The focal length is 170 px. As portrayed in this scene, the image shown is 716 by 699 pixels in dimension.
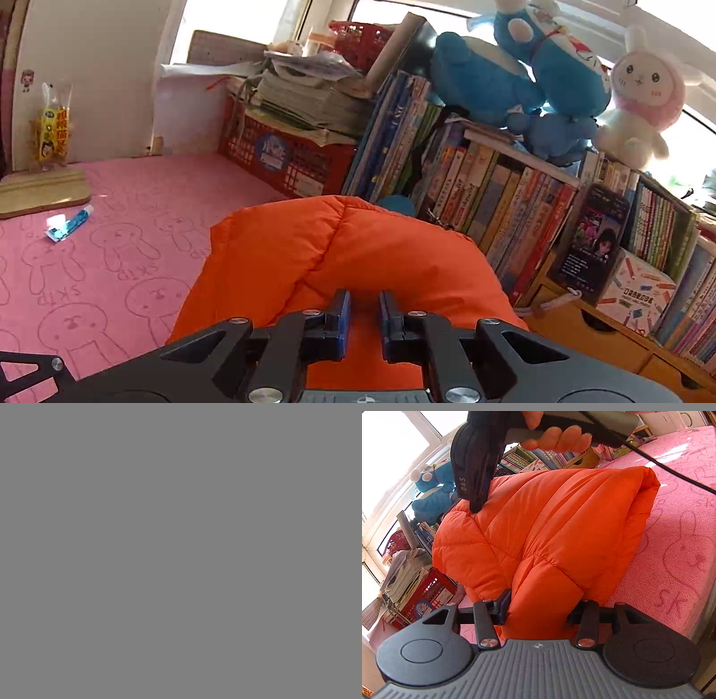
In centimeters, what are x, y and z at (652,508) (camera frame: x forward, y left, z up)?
(18.0, -15.5, 6.2)

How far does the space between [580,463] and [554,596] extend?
2.377 feet

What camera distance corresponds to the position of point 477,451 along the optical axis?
0.116 meters

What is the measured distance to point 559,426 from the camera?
0.131m

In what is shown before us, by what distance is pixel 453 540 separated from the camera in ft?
0.615

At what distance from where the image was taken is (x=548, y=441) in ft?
0.475

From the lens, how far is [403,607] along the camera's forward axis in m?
0.418

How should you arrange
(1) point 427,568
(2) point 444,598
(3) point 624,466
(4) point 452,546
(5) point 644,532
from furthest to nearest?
(2) point 444,598, (1) point 427,568, (3) point 624,466, (4) point 452,546, (5) point 644,532

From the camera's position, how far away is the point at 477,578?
0.531 ft

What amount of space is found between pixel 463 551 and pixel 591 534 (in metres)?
0.141

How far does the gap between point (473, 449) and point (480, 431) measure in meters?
0.017

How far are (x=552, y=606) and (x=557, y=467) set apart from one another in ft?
2.272

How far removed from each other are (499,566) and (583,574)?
0.087 m

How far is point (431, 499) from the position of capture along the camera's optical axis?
0.500 metres

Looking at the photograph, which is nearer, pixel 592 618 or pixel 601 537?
pixel 592 618

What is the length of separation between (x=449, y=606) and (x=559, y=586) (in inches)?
2.70

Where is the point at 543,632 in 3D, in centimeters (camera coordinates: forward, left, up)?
(9.8, -0.3, -5.0)

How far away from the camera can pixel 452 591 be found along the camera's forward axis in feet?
1.788

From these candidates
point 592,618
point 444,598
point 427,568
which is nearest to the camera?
point 592,618

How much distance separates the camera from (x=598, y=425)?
0.409 ft

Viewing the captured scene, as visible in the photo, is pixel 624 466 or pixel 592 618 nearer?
pixel 592 618

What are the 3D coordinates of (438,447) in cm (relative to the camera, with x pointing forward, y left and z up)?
(57.9, 49.4, 52.7)
